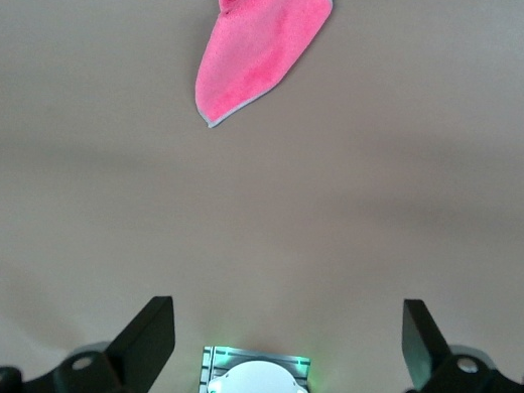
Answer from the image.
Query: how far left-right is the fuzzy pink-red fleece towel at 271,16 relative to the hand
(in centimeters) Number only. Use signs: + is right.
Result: -4.3
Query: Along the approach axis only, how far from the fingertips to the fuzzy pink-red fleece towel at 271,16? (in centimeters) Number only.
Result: 34.1
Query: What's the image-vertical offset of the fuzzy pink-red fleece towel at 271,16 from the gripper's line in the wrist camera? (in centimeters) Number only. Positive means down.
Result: -20.4
